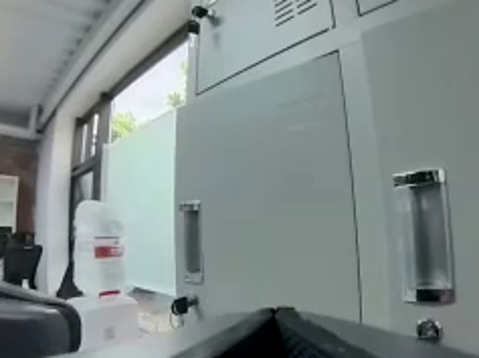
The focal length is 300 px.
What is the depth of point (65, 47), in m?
2.509
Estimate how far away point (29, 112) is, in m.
3.579
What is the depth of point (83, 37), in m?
2.398
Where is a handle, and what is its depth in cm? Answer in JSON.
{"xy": [419, 235], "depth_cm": 23.8}
